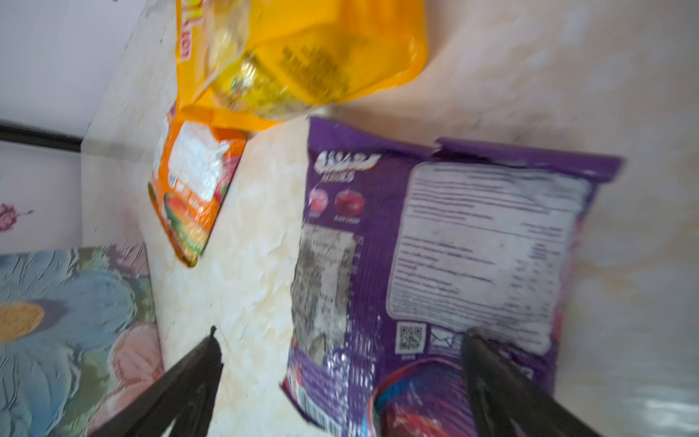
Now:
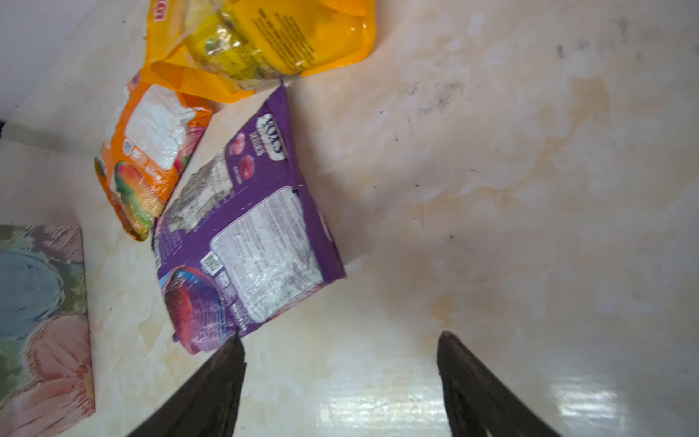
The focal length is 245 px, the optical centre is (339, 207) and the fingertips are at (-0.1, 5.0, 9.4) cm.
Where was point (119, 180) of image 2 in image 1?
[168, 210]
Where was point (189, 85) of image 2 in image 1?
[220, 118]
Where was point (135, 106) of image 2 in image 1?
[174, 140]
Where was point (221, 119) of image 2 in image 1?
[255, 147]
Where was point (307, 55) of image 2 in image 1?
[341, 86]
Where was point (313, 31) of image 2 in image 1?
[348, 57]
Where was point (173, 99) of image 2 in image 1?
[207, 133]
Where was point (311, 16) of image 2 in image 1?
[345, 43]
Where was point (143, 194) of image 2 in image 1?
[190, 225]
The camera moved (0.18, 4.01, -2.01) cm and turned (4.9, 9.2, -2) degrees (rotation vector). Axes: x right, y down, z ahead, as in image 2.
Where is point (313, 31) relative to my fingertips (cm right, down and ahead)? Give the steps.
Match in image 1: (348, 57)
Lens distortion: small
With the camera's turn undone = (348, 57) rotated by (-4.9, -9.2, 2) degrees = (314, 83)
Disparity in y = 83 - 31 = 52 px
Pixels from centre = 83 - 207 = -124 px
Depth = (focal length * move down - pixels from centre * move ahead) / disparity = (245 * 4.01 - (-124) * (-2.01)) / 52 = (982.45 - 249.24) / 52 = 733.21 / 52 = 14.1 cm
Right of the camera: about -1.5 cm
Down from the camera: about -9.5 cm
From the fingertips = (right, down, depth) - fingertips = (-1.5, -9.5, 14.1) - (-0.1, 5.0, 9.4) = (-1.4, -14.5, 4.7) cm
Would the fingertips close on that exact spot? no
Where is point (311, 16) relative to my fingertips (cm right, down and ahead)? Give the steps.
Match in image 1: (345, 43)
Lens distortion: small, but non-square pixels can throw off triangulation
Depth by eye: about 14.1 cm
Right of the camera: about -1.6 cm
Down from the camera: about -10.3 cm
From the fingertips = (right, down, depth) - fingertips = (-1.6, -10.3, 14.1) - (-0.1, 5.0, 9.4) = (-1.5, -15.3, 4.7) cm
Would the fingertips close on that exact spot? no
